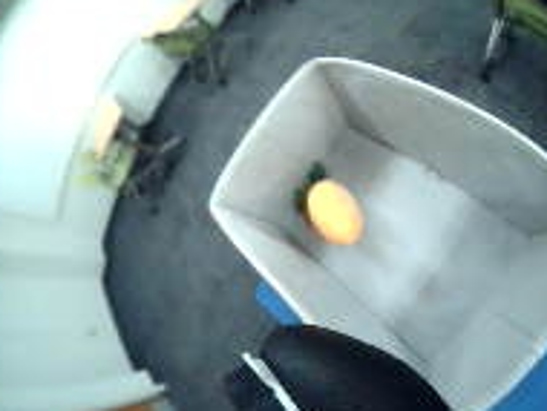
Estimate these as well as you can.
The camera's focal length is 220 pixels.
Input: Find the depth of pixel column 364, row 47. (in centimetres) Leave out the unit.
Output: 122
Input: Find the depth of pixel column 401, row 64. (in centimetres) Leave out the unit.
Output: 107
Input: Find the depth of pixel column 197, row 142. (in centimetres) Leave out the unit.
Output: 183
